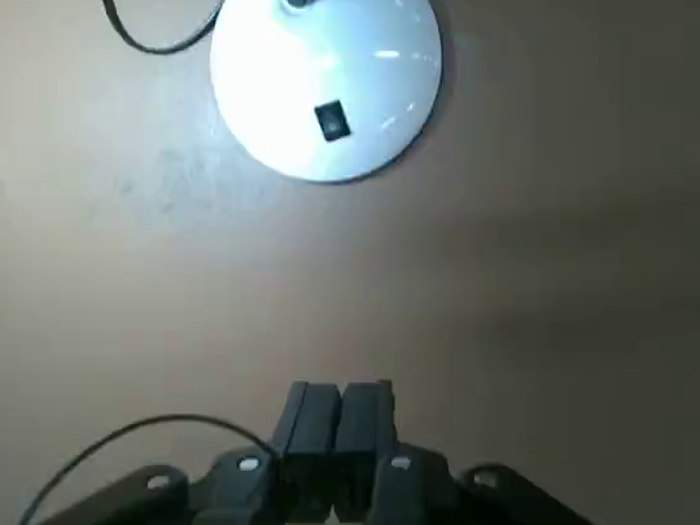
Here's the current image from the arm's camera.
- depth reading for the switch at <333, 122>: 28 cm.
- distance between point <118, 263> and the switch at <333, 122>: 19 cm.
- estimated depth of point <411, 263>: 32 cm.
- point <83, 204> to point <344, 313> dist: 19 cm.
- range point <411, 263> to point <406, 158>: 7 cm.
- point <118, 263> observed depth: 36 cm.
